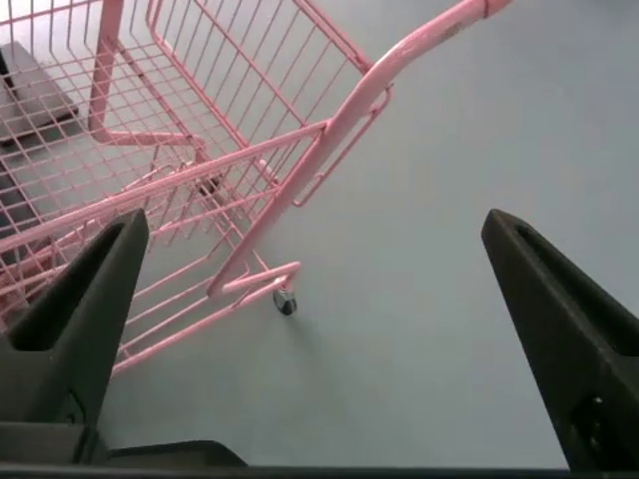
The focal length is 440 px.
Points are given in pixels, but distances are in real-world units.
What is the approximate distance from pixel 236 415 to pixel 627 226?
1.23 metres

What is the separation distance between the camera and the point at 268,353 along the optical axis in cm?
107.4

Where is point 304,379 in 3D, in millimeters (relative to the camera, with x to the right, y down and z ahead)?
(-39, 347, 1072)

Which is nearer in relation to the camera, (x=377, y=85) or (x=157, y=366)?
(x=377, y=85)

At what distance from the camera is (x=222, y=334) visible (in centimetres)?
105.8

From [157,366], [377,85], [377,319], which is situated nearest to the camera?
[377,85]

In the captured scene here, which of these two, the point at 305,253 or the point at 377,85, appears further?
the point at 305,253

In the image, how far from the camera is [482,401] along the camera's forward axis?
3.579 ft

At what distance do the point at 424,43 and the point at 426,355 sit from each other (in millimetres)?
900

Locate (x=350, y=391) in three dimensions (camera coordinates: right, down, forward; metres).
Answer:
(0.075, 0.376, 1.083)

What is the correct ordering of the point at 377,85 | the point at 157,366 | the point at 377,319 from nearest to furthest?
the point at 377,85 → the point at 157,366 → the point at 377,319

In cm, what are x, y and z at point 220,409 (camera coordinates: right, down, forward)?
(-23.0, 39.5, 99.4)

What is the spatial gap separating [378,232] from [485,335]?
386mm

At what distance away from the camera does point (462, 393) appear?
1.10 metres

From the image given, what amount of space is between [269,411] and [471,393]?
0.49 m

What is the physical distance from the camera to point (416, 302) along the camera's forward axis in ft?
3.96

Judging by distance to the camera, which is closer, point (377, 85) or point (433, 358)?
point (377, 85)

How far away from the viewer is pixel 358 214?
4.194 feet

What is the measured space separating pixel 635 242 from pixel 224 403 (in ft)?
4.03

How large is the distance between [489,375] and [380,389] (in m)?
0.27

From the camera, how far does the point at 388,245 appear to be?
4.125ft

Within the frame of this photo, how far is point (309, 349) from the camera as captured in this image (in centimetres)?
110.4

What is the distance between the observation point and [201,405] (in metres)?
0.98
